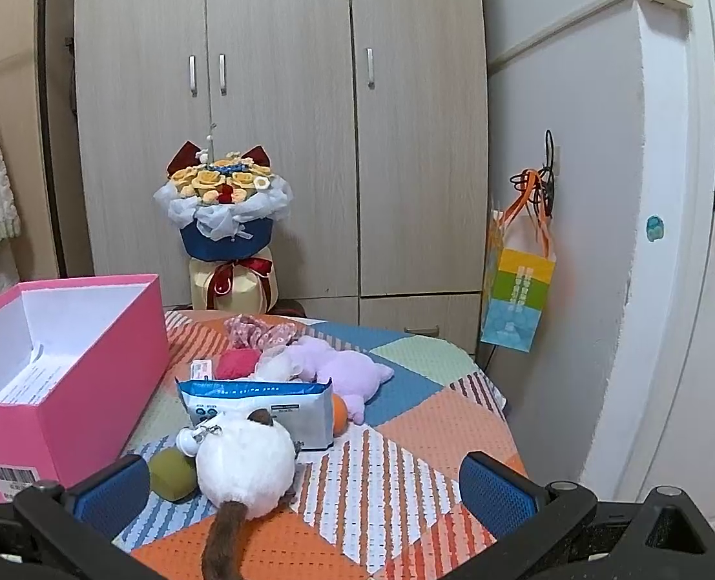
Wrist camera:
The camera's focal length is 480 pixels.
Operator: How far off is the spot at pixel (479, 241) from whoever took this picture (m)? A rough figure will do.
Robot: It's roughly 1.27 m from the lens.
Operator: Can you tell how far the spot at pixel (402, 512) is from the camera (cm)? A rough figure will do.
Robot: It's roughly 33 cm from the lens.
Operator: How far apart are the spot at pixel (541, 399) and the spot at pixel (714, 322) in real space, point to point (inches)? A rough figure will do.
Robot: Roughly 16 in in a straight line.
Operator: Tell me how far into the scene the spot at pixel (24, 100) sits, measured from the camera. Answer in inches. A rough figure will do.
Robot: It's 41 in away.
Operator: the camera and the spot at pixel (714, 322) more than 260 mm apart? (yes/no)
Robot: yes
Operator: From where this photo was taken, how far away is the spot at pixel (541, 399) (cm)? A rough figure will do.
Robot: Somewhere near 92 cm.
